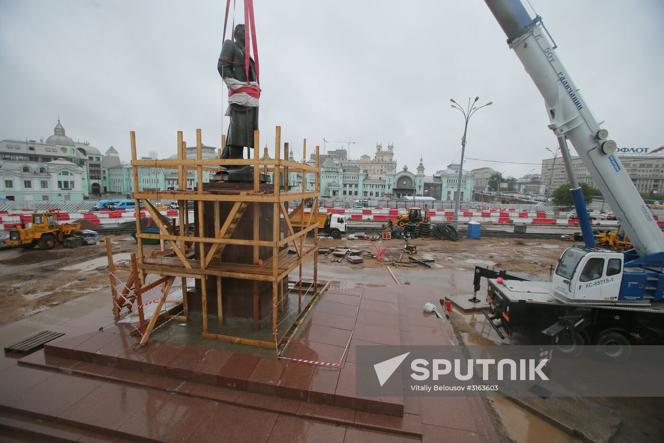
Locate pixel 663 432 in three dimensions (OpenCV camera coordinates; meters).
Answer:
(5.70, 3.62, 4.80)

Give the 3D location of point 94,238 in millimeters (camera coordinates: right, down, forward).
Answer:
(-15300, 1070, 18016)

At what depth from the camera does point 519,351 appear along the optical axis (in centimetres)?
701

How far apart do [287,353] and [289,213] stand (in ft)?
10.7

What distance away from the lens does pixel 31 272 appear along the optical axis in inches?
482

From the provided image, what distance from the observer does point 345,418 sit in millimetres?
4105

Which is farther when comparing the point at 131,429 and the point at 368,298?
the point at 368,298

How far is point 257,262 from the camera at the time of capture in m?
5.65

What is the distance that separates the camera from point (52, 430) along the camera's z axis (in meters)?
3.93

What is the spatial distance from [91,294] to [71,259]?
6.65 m

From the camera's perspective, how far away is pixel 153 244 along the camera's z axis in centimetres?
1800

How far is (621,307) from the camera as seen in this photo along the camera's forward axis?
650cm

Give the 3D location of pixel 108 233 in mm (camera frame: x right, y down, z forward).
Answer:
(-17001, 901, 21250)

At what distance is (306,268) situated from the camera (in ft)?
43.0

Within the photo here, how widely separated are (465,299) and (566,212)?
39.2 meters

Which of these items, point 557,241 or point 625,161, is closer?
point 557,241

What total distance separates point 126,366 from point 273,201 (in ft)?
12.8

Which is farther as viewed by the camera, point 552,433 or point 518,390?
point 518,390

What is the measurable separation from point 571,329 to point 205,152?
6445 cm

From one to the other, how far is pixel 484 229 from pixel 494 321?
21355 millimetres

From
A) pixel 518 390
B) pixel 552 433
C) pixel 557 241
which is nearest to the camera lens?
pixel 552 433

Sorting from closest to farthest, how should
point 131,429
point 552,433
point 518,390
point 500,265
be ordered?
point 131,429 → point 552,433 → point 518,390 → point 500,265

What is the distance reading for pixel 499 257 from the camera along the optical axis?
17031 mm
